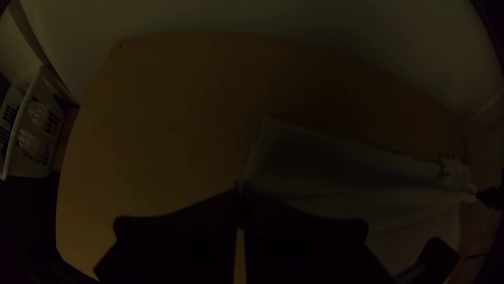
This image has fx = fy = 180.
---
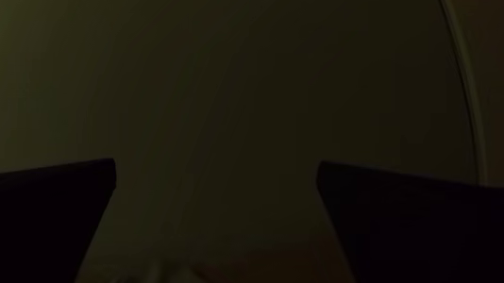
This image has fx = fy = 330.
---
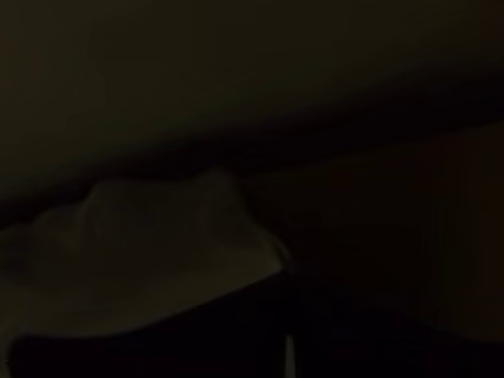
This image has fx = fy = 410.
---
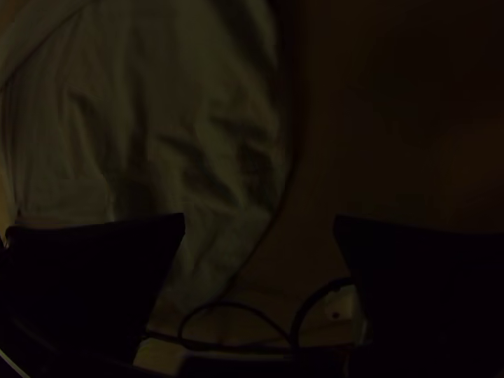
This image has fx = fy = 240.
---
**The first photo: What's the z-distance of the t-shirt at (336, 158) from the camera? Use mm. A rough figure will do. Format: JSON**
{"answer_mm": 182}

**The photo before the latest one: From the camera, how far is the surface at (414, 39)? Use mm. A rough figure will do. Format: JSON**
{"answer_mm": 177}

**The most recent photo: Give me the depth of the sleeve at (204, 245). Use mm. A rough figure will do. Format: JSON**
{"answer_mm": 210}

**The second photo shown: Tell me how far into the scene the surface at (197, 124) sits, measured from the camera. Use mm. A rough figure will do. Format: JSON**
{"answer_mm": 595}

